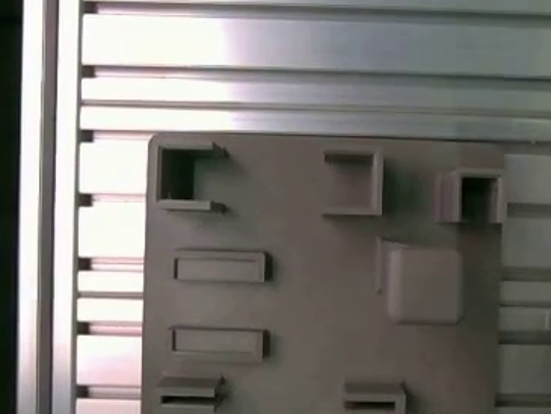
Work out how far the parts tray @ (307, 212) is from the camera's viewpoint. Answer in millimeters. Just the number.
365
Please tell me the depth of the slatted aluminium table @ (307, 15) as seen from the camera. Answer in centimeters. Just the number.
37.7
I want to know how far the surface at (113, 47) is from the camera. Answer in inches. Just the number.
15.2
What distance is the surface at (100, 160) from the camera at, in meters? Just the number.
0.385
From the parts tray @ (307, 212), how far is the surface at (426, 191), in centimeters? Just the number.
7.4
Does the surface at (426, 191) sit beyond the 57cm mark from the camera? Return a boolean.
false
